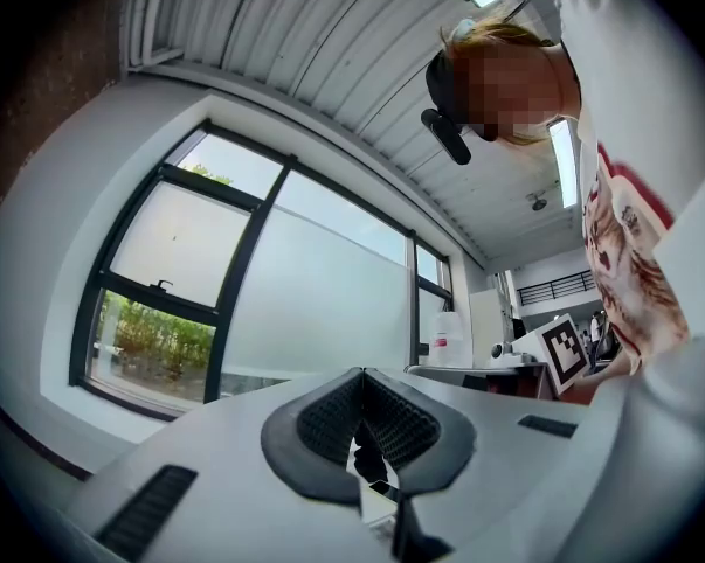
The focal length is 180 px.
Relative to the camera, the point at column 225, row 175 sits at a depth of 1.05 meters.
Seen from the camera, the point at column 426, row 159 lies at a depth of 1.47 meters.
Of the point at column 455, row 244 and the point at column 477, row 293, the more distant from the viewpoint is the point at column 455, row 244.
